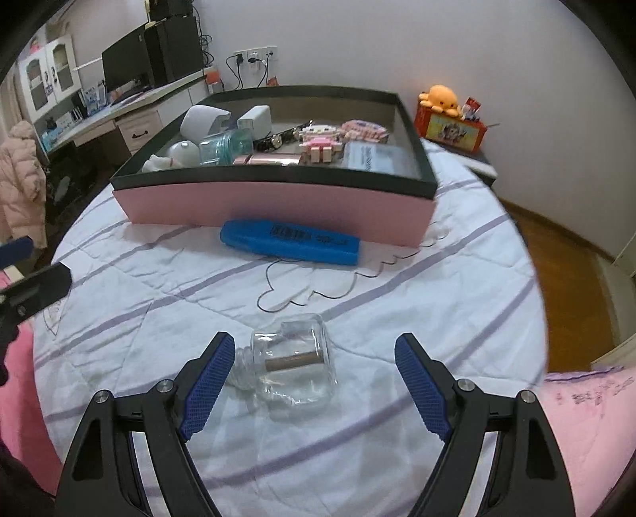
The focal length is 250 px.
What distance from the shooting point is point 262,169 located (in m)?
0.145

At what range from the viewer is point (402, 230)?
6.44 inches

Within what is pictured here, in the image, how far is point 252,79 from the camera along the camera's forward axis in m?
0.992

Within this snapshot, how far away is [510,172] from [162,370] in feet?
5.754

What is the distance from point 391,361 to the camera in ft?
0.420

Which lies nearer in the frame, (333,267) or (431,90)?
(333,267)

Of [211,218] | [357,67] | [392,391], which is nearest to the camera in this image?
[392,391]

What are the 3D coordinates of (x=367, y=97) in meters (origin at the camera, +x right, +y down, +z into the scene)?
(0.074, -0.241, 0.268)

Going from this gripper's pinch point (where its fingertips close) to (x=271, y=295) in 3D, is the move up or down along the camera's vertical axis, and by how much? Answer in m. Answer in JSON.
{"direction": "up", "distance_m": 0.022}

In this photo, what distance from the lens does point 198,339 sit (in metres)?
0.139

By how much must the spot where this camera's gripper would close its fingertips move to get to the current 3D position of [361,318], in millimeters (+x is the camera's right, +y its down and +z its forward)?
(28, -9, 15)

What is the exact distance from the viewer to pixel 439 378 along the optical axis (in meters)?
0.075

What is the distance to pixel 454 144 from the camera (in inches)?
35.38

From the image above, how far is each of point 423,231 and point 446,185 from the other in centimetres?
10.5

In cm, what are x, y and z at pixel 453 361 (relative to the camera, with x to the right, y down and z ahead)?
(8.5, 5.4, 12.5)

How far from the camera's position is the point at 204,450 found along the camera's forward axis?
9.9 cm

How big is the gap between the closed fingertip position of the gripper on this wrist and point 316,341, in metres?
0.001

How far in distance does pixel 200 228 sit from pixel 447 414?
8.22 inches

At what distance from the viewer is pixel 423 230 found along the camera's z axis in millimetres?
161

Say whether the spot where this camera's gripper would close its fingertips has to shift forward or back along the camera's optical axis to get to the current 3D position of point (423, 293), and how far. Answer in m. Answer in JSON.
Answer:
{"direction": "forward", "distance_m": 0.023}

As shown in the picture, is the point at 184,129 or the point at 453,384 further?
the point at 184,129

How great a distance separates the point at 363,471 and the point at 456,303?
12.1cm

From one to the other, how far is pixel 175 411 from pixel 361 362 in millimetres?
99

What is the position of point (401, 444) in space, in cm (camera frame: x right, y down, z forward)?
(4.7, 9.1, 10.1)

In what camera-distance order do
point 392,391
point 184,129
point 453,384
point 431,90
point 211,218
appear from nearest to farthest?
1. point 453,384
2. point 392,391
3. point 211,218
4. point 184,129
5. point 431,90

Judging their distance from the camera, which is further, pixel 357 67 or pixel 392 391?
pixel 357 67

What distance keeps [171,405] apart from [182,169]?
0.511 ft
